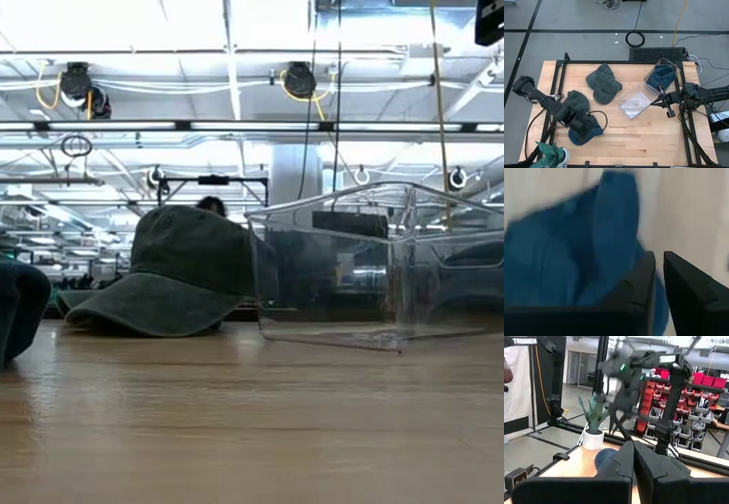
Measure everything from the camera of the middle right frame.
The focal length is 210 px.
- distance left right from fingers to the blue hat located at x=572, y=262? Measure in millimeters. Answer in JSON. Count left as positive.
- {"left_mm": 83}
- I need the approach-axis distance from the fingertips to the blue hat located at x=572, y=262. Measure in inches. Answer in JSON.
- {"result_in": 4.5}
